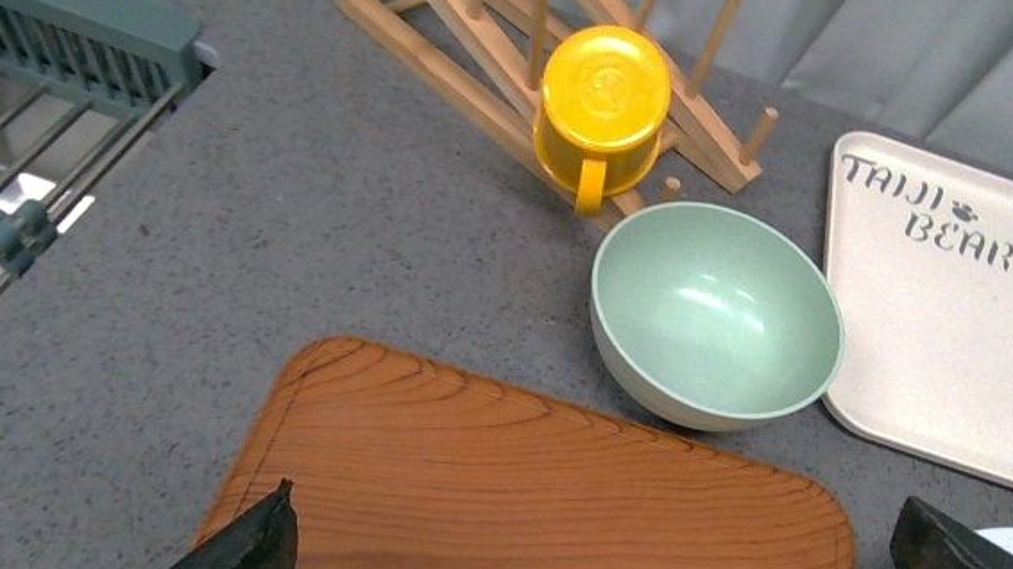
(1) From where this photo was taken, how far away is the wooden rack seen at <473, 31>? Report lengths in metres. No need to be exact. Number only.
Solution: 0.44
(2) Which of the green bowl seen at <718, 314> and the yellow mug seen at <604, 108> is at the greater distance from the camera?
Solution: green bowl
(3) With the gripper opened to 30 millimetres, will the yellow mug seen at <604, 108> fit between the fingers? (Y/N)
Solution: N
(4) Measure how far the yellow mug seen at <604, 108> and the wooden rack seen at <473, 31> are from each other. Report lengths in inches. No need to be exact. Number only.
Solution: 5
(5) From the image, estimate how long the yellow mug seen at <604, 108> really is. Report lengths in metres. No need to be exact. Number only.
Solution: 0.09
